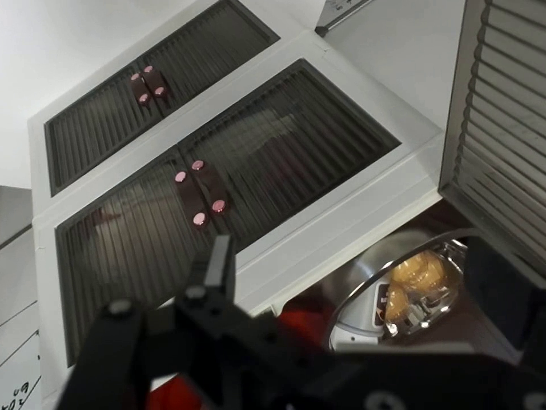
The range from the camera to the spot at [540, 54] is 22 cm.
The estimated depth of the spot at [169, 68] from the camera is 65 cm.
Looking at the spot at [194, 252] and the spot at [497, 24], the one further back is the spot at [194, 252].
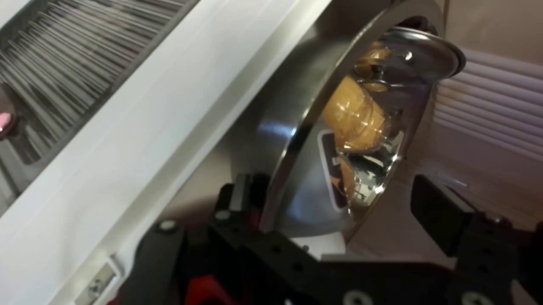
The range from the camera to the spot at [103, 127] is 15 cm.
The estimated depth of the spot at [449, 204] from the camera is 13 cm.
Looking at the spot at [181, 22] and the spot at [202, 150], the one further back is the spot at [181, 22].
